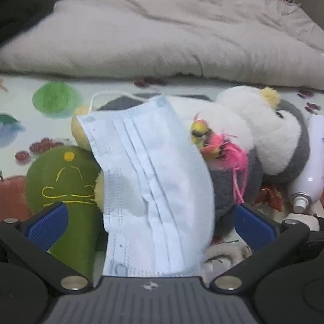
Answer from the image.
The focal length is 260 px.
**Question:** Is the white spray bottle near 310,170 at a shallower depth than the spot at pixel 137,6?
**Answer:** Yes

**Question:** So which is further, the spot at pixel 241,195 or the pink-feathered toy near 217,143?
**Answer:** spot at pixel 241,195

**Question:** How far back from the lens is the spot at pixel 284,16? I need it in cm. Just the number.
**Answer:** 96.0

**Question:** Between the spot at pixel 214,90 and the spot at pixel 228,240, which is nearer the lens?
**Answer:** spot at pixel 228,240

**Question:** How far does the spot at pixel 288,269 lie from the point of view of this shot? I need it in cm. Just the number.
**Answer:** 6.4

